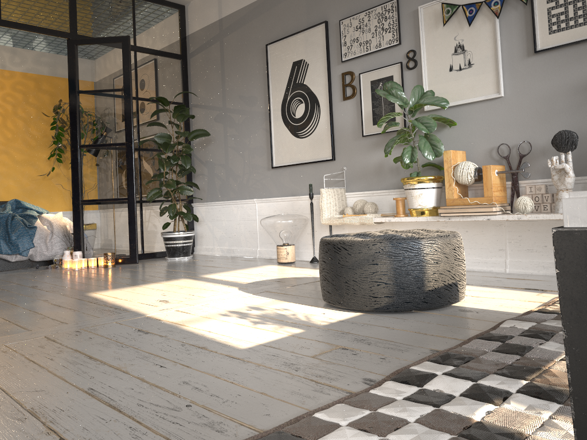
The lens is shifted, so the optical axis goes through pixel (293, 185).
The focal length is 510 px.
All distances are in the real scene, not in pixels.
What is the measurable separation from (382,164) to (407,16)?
1.15m

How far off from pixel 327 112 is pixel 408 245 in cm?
240

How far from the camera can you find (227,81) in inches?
218

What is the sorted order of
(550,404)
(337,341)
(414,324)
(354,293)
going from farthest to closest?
(354,293), (414,324), (337,341), (550,404)

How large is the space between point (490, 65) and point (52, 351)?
120 inches

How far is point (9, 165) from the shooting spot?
23.3ft

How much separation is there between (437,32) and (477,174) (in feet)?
3.72

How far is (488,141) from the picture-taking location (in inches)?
136

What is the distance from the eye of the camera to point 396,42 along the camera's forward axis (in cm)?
395

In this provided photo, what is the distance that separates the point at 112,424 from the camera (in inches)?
48.4

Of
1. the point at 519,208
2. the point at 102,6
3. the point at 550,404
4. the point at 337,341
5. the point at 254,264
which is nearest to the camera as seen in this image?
the point at 550,404

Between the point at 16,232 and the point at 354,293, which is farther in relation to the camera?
the point at 16,232

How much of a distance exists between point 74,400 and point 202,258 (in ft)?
13.0

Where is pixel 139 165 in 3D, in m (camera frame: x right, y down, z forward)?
(-1.70, -0.22, 5.61)

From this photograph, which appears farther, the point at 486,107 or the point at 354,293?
the point at 486,107

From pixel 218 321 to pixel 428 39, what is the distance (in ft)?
8.49

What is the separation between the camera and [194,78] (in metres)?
6.02

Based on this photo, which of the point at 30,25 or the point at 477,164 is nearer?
the point at 477,164

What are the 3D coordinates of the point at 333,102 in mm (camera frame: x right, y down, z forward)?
(354, -728, 4443)

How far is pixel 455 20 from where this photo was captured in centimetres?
359

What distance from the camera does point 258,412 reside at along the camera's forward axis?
4.13 feet

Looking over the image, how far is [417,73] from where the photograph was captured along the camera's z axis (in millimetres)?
3841

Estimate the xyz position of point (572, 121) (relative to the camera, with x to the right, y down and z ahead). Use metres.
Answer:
(1.69, -0.39, 3.07)
